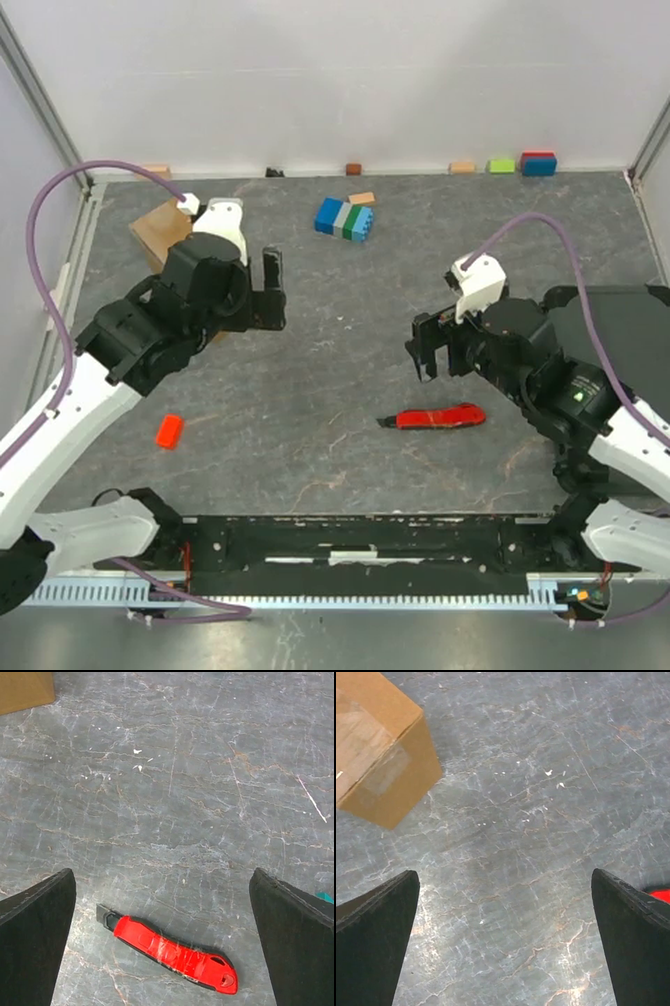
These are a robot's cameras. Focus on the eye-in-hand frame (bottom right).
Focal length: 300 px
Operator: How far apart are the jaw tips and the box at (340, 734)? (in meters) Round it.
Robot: About 0.20 m.
